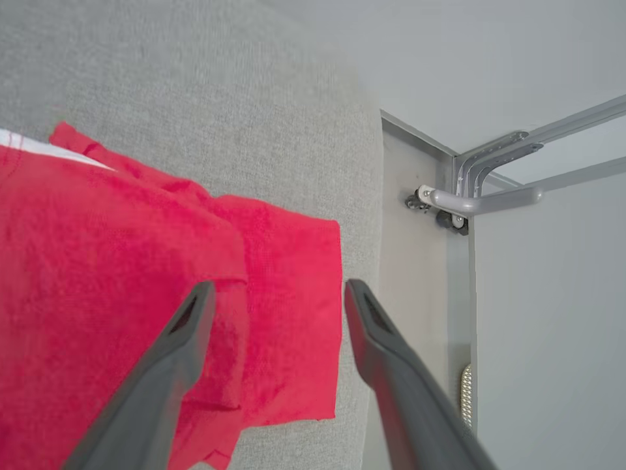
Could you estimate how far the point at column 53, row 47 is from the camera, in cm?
17.1 cm
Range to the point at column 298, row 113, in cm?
28.9 cm
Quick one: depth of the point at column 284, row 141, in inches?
10.8 in
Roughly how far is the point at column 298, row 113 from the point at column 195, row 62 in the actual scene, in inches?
3.8 in
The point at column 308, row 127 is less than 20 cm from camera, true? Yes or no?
no
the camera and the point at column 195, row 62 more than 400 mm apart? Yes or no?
no
